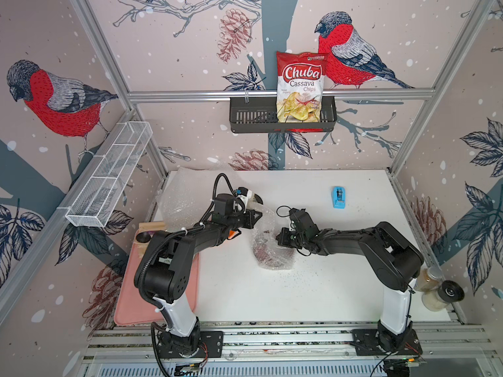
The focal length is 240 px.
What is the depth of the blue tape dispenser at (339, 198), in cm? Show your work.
Actual size ≈ 11.2 cm
Edges: (339, 185), (339, 210)
Size in the image = 210 − 185 = 25 px
Distance from the camera = focal length × actual size ÷ size in the image = 240 × 11.2 ÷ 25 = 107.5 cm
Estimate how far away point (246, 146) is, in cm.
116.1
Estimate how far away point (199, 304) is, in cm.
83.3
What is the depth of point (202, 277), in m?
0.890
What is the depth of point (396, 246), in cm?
53.8
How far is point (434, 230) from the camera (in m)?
0.985
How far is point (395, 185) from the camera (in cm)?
121.0
